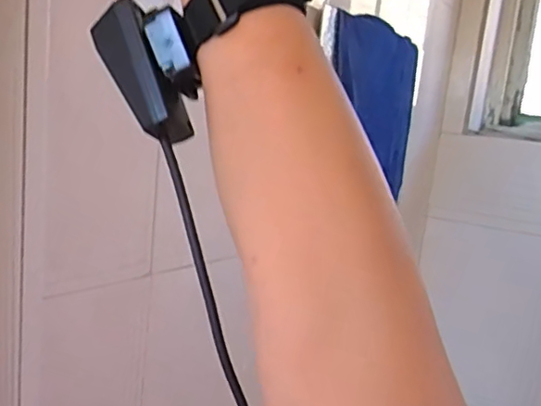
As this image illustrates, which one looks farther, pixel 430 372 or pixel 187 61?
pixel 187 61

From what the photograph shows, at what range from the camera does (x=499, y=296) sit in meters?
1.24

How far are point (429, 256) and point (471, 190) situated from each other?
0.595ft

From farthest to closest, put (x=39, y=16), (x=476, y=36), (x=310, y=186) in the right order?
1. (x=476, y=36)
2. (x=39, y=16)
3. (x=310, y=186)

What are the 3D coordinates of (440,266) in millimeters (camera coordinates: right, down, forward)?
(406, 155, 1313)

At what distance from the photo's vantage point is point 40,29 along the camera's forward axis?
35.5 cm

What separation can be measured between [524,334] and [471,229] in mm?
256

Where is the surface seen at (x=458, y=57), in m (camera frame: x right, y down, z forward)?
(0.405, -0.314, 1.218)

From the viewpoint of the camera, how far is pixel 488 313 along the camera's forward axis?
1253 millimetres

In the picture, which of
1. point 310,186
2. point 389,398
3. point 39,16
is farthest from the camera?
point 39,16

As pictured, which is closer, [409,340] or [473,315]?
[409,340]

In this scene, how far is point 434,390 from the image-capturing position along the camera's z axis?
20.4 cm

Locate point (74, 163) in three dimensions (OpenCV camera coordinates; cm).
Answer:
(-15.1, -3.0, 41.2)

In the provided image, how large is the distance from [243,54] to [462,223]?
1.14 metres

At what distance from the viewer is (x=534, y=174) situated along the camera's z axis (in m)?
1.20

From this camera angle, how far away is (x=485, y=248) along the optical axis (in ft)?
4.15

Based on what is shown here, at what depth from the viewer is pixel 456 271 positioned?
129.8cm

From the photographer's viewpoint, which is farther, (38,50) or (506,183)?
(506,183)

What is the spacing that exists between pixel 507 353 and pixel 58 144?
1139mm

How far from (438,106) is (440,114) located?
0.03 meters

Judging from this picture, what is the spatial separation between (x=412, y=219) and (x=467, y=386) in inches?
16.44

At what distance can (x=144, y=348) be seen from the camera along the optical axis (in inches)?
21.64

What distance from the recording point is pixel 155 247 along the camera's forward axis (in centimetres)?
53.7
